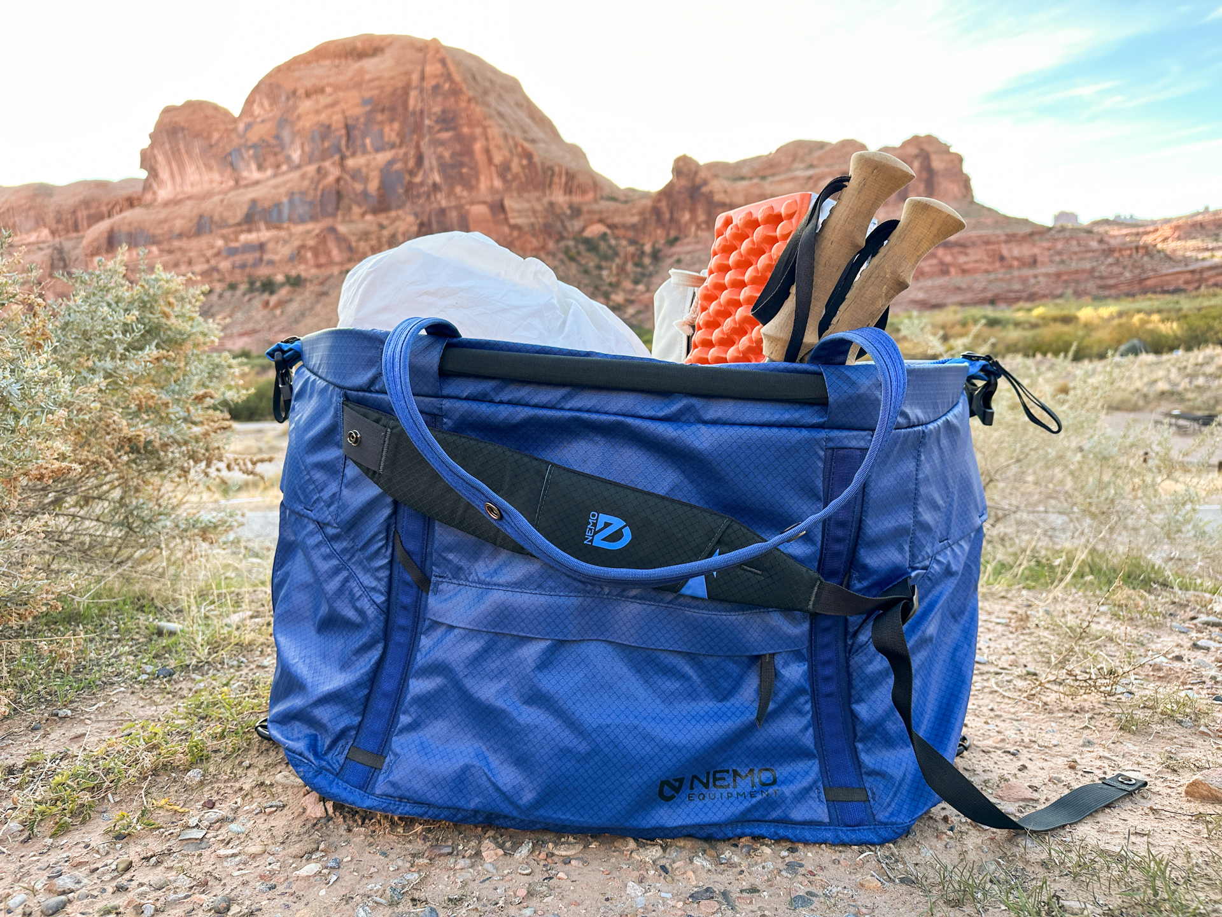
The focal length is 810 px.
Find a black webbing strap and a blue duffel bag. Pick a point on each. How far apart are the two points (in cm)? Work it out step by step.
Black webbing strap: at (583, 528), depth: about 54.0 cm
Blue duffel bag: at (629, 588), depth: about 55.5 cm
Offset across the image: about 5.3 cm
Depth offset = 55.5 - 54.0 = 1.5 cm
Straight-line distance = sqrt(offset across the image^2 + depth offset^2) = sqrt(5.3^2 + 1.5^2) = 5.5 cm
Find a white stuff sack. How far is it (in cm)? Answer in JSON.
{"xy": [480, 296], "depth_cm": 69.4}
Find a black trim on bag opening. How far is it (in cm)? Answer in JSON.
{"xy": [634, 376], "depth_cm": 54.1}
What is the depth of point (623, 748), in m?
0.546
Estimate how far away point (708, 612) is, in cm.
55.2
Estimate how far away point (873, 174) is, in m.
0.619
